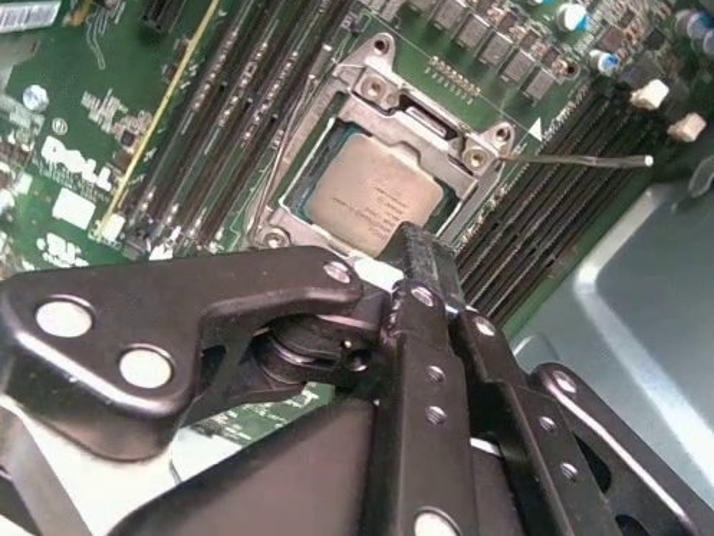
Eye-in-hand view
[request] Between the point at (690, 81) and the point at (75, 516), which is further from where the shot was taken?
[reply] The point at (690, 81).
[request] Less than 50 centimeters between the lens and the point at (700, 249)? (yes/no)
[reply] Yes.
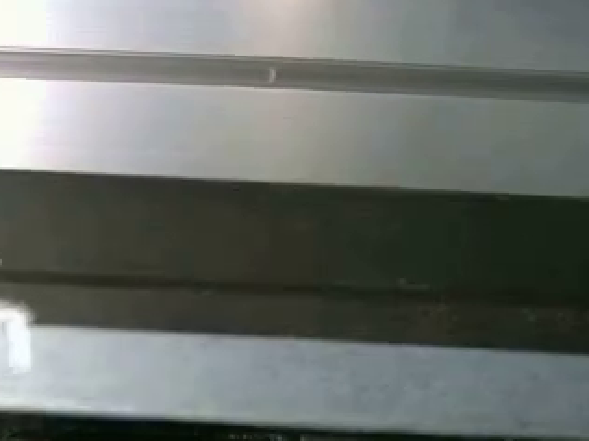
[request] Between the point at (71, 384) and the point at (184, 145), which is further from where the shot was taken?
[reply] The point at (184, 145).
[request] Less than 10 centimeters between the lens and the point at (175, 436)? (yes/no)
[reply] No.
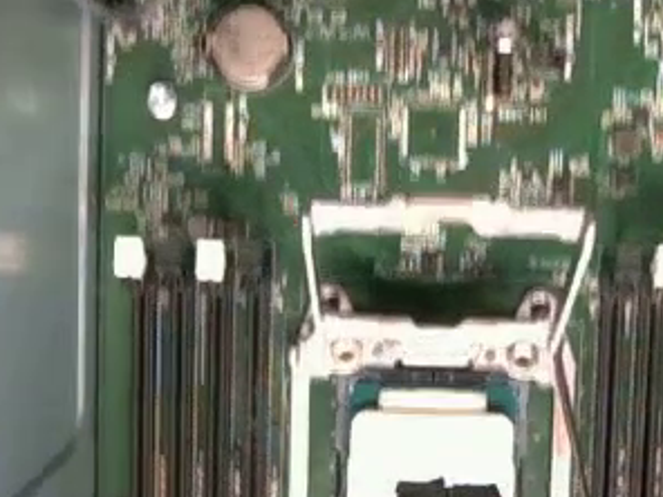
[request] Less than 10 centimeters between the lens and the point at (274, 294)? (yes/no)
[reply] No.
